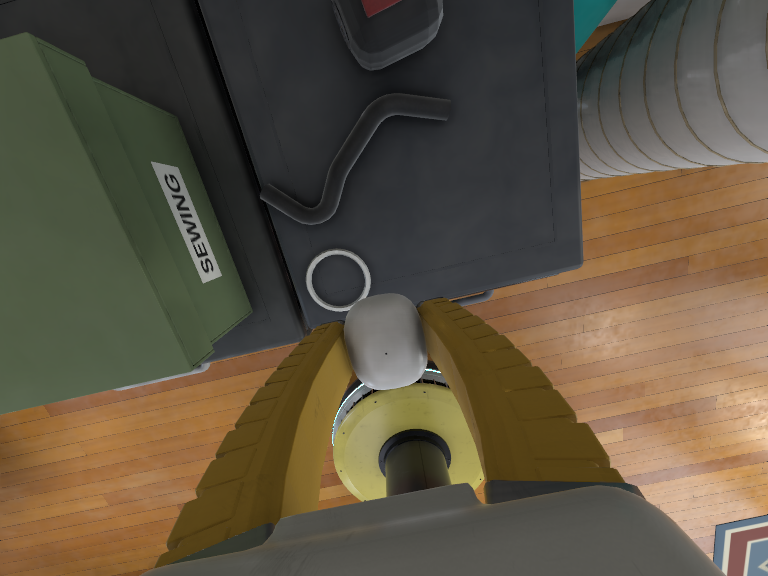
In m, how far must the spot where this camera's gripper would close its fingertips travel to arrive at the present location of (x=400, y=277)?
0.131

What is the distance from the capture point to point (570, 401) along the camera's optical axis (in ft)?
3.374

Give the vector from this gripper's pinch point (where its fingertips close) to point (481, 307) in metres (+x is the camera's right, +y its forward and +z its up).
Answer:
(0.326, 0.755, -0.038)

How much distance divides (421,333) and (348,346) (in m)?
0.040

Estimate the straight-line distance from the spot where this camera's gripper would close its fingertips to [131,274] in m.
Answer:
0.170

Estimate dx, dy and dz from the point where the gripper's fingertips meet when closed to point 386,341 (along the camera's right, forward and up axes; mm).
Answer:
(0, -22, 0)

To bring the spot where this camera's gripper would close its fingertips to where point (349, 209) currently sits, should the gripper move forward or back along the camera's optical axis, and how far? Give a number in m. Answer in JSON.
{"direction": "forward", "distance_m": 0.105}

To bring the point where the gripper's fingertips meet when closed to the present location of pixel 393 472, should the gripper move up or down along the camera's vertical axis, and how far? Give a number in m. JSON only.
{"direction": "down", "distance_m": 0.412}

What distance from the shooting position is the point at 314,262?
10.99 inches

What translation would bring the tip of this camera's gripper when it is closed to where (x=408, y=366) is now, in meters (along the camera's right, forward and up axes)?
(0.012, -0.018, -0.015)

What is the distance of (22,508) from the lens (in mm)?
1121

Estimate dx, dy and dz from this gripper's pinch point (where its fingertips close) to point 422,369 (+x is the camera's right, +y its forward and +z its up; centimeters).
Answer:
(2.0, -1.4, -1.7)

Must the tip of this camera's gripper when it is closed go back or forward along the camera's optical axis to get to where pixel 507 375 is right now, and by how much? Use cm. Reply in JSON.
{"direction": "back", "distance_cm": 8.5}

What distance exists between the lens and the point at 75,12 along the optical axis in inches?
9.20

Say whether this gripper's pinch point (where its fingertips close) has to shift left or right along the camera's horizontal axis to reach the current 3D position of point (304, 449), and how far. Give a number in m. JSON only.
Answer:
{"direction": "left", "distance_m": 0.026}

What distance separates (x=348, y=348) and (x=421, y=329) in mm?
41

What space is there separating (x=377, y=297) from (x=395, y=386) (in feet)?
0.168

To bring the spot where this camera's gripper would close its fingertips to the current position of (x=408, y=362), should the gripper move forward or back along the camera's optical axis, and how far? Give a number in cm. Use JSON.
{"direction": "back", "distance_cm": 1.9}

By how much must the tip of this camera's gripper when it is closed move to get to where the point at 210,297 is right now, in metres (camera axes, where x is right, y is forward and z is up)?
(-0.155, 0.078, 0.019)

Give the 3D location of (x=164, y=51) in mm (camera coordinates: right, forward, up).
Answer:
(-194, 242, 209)
